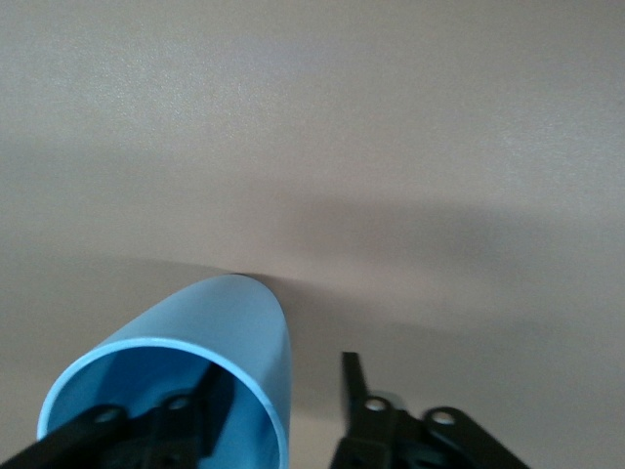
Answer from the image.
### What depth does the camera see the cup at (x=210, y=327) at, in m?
It's roughly 0.120 metres from the lens.

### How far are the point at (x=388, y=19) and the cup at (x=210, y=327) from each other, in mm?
The distance is about 167 millimetres.

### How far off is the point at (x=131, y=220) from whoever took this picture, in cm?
20.7 centimetres.

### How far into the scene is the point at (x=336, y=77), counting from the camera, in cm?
It's 19.1 centimetres away.

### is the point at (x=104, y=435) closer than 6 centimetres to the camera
nope

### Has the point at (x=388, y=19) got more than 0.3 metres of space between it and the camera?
nope

